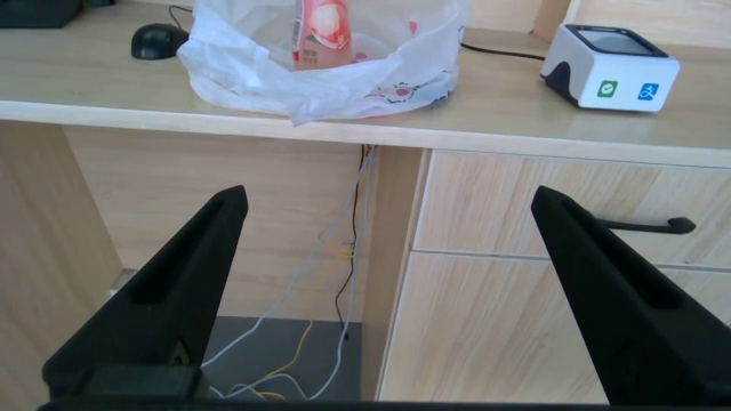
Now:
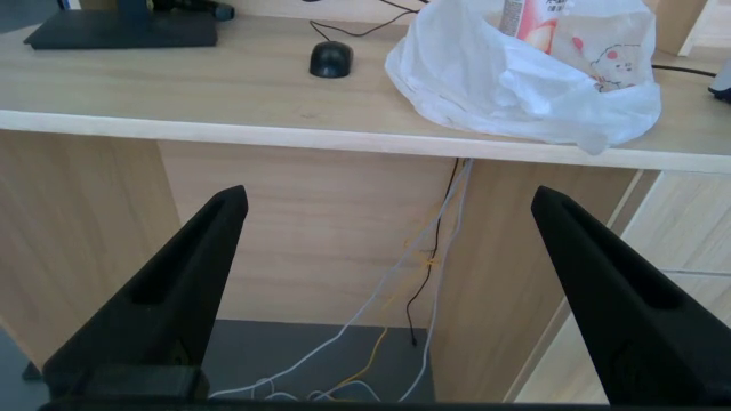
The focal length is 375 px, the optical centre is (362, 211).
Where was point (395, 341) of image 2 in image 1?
[321, 335]
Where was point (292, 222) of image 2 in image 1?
hidden
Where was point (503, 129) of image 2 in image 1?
[251, 105]
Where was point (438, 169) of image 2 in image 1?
[345, 160]
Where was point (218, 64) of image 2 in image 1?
[52, 46]
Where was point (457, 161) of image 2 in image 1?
[363, 152]
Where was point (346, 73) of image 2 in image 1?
[170, 55]
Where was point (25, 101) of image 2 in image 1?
out of view
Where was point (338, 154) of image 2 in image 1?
[245, 144]
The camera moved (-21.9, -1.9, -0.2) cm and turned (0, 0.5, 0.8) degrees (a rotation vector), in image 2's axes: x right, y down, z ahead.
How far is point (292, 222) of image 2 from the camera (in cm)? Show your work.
In image 1: hidden, so can't triangulate
Estimated depth ≈ 96.6 cm
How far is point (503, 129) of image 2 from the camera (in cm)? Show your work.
In image 1: (251, 105)
Lens distortion: small
Without the rotation = (251, 105) rotated by (0, -0.5, -0.8) degrees = (246, 106)
Disparity in x = 246 - 503 = -257 px
Pixels from centre = 246 - 362 = -116 px
Depth = (focal length · move right - pixels from centre · move ahead) / disparity = (375 · (-21.9) - (-116) · (-0.2)) / (-257) = (-8212.5 - 23.2) / (-257) = -8235.7 / (-257) = 32.0 cm
